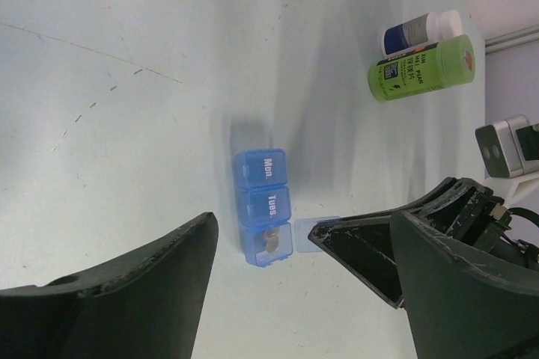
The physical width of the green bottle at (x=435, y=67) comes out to two inches.
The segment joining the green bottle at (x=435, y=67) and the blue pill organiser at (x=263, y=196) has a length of nine inches.
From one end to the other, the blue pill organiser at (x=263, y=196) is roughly three inches.
